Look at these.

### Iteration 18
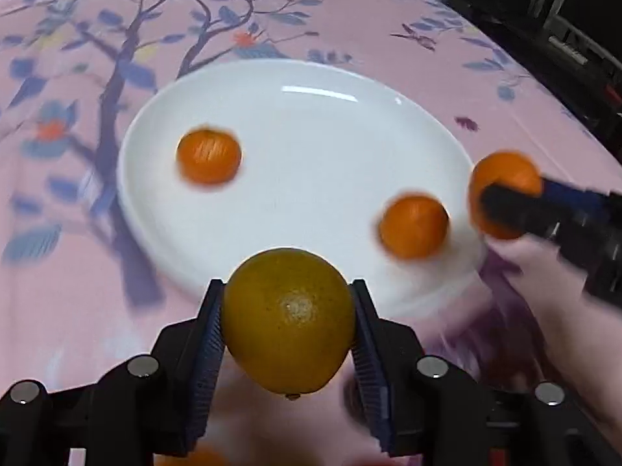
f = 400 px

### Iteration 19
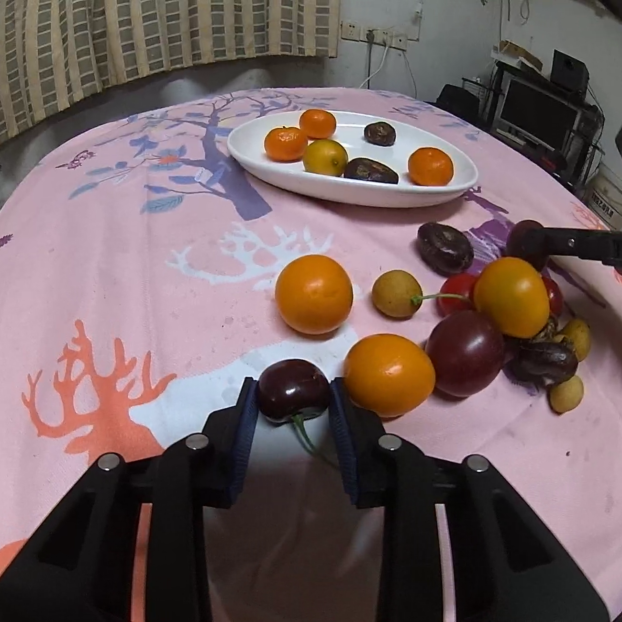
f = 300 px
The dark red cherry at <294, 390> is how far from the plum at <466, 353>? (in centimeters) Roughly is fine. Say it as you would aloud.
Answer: seven centimetres
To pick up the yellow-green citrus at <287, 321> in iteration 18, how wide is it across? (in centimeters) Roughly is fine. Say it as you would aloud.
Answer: four centimetres
